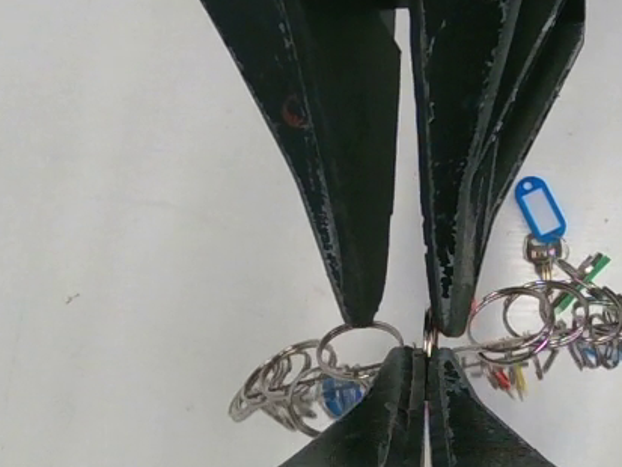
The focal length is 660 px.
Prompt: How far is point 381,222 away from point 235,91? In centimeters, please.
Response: Estimated: 36.7 centimeters.

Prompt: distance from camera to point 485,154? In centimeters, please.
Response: About 12.8 centimeters.

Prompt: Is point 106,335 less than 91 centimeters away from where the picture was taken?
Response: yes

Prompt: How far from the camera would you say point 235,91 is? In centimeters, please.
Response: It's 49.1 centimeters away.

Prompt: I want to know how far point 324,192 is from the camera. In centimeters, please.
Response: About 13.3 centimeters from the camera.

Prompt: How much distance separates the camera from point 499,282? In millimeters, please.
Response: Depth: 419 millimeters.

